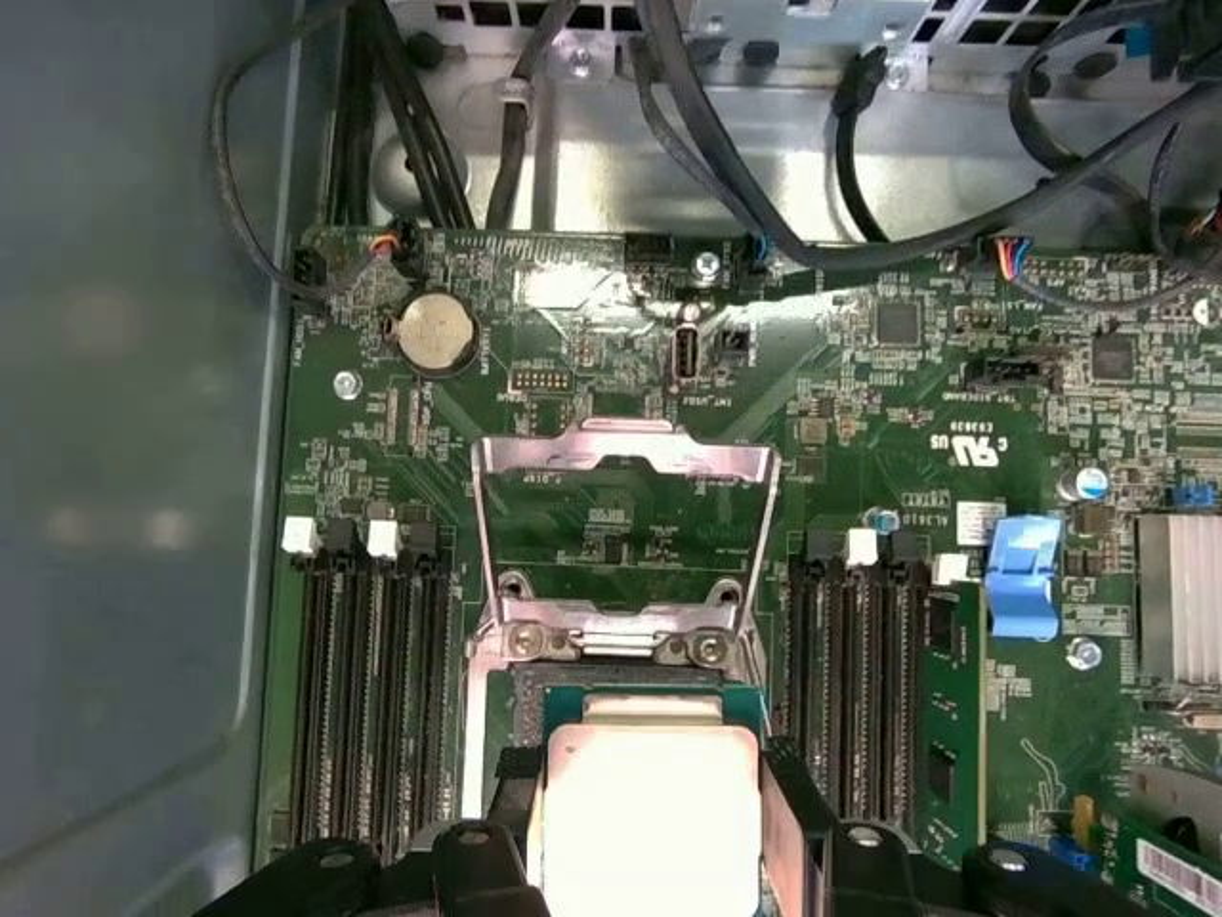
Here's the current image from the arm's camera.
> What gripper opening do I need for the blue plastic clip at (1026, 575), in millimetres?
18 millimeters.
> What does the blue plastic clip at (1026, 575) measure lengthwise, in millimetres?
31 millimeters.
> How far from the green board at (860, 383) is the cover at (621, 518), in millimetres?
73 millimeters.
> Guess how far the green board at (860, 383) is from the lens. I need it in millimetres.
201 millimeters.
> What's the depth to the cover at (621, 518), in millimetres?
198 millimeters.
